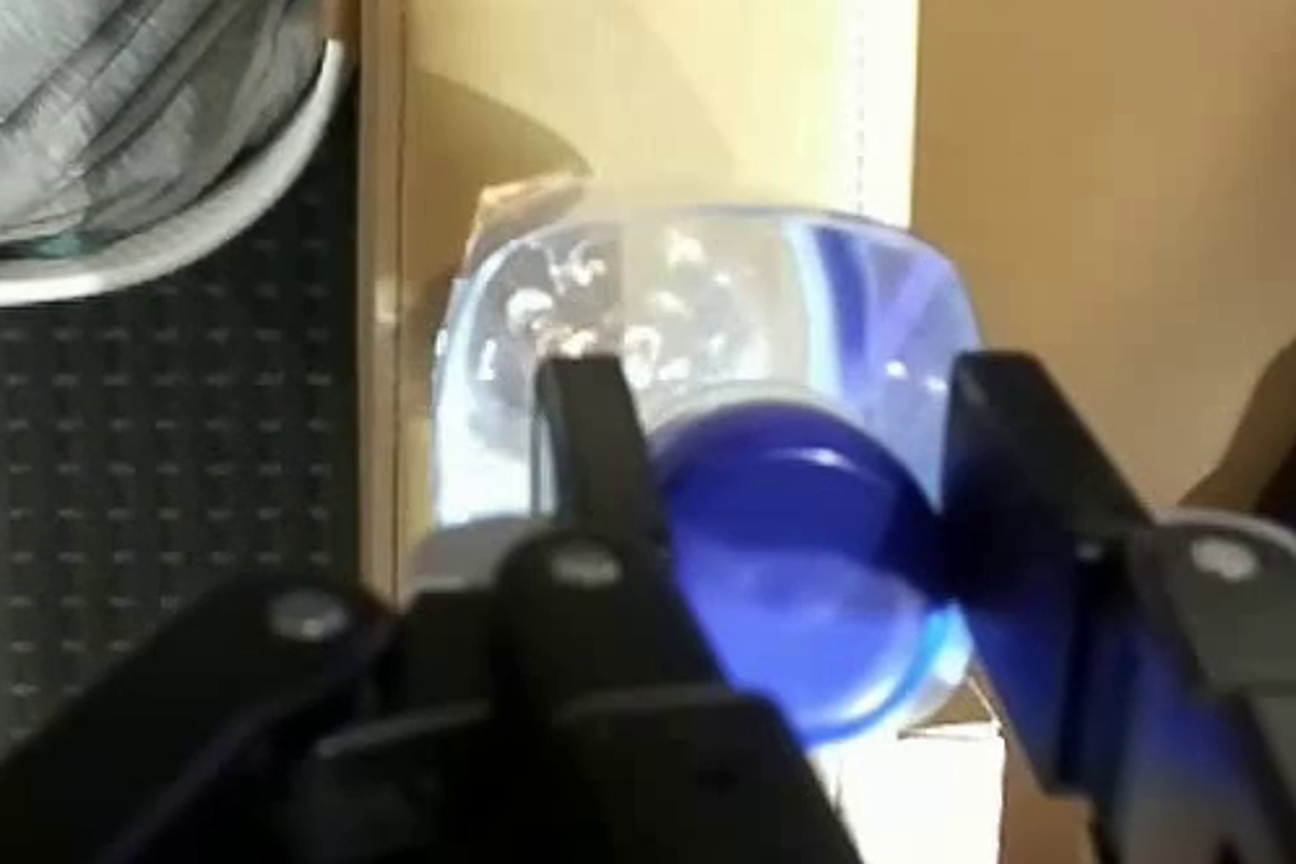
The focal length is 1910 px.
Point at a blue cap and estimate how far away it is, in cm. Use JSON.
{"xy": [800, 506], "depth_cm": 16.7}
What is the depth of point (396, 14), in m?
0.360
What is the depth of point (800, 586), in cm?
16.8
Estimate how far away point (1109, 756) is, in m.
0.135
